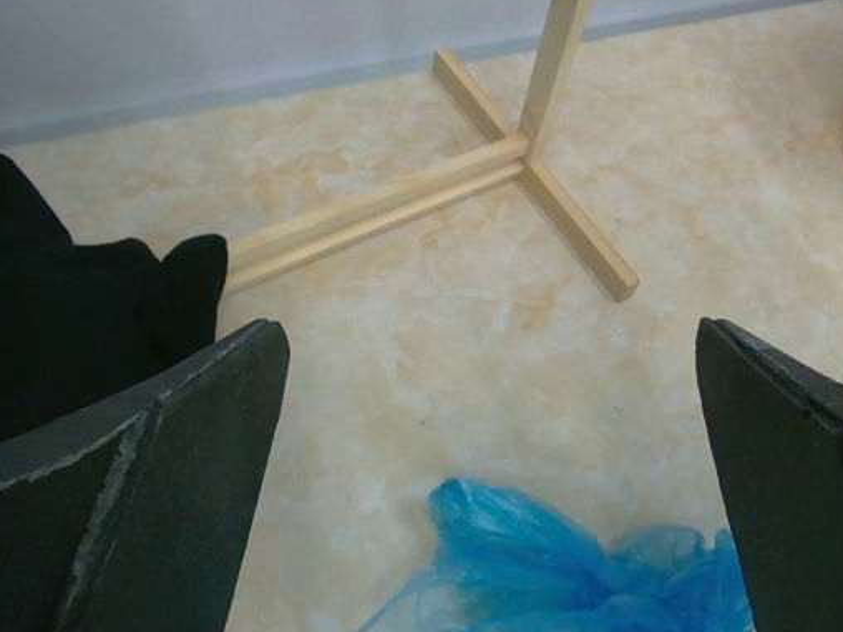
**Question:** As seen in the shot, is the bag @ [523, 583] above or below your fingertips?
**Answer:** Below.

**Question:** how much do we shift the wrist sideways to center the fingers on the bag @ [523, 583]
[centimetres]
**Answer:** Right 1.8 cm.

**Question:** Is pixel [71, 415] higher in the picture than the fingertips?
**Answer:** No.

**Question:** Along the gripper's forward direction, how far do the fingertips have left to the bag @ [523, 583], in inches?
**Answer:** 1.0 in.

